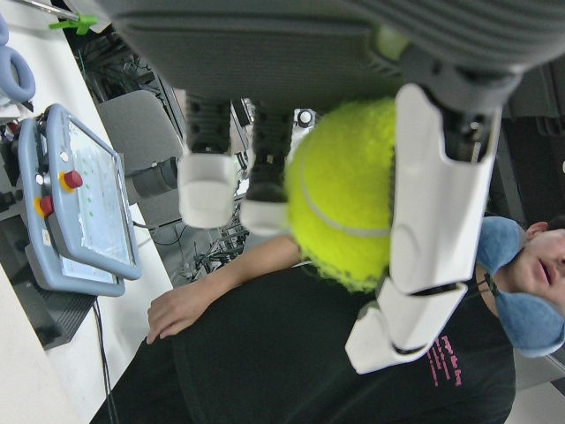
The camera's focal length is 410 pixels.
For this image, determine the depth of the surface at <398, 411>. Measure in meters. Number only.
0.780
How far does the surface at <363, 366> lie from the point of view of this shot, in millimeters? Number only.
126
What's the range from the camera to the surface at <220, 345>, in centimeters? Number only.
79.5
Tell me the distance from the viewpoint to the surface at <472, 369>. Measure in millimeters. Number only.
800
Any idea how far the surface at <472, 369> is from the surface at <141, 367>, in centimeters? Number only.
65.6
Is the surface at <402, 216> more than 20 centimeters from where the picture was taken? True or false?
False.
